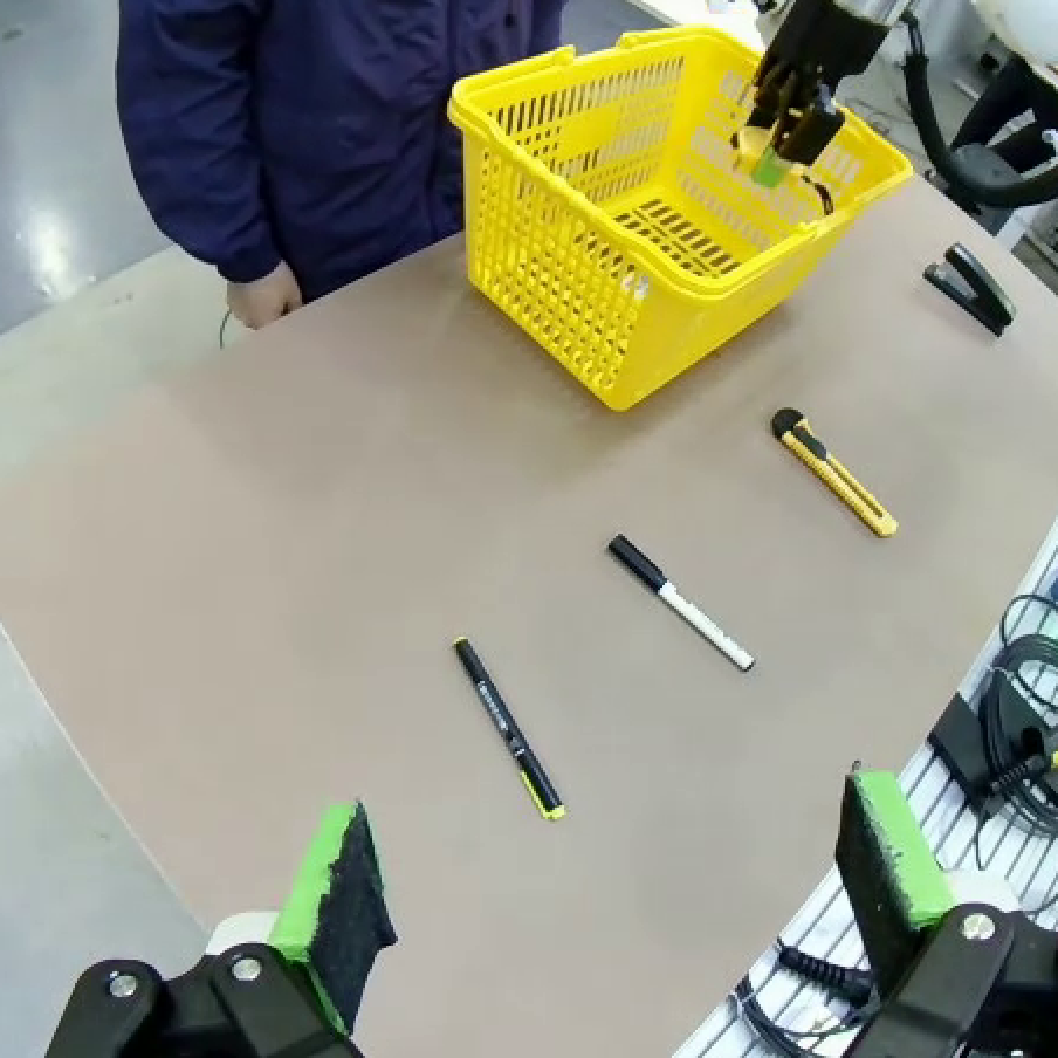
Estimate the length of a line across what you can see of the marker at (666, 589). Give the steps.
Real size ≈ 13.5 cm
Endpoints: (614, 542), (751, 666)
Size in the image = √((751 − 614)² + (666 − 542)²) = 185 px
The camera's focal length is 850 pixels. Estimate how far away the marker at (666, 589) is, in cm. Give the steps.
Depth = focal length × real size ÷ size in the image = 850 × 13.5 ÷ 185 = 62.0 cm
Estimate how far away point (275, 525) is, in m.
0.570
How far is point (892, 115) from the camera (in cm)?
319.6
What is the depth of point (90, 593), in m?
0.514
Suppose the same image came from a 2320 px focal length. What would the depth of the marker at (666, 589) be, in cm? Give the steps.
Depth = focal length × real size ÷ size in the image = 2320 × 13.5 ÷ 185 = 169.3 cm
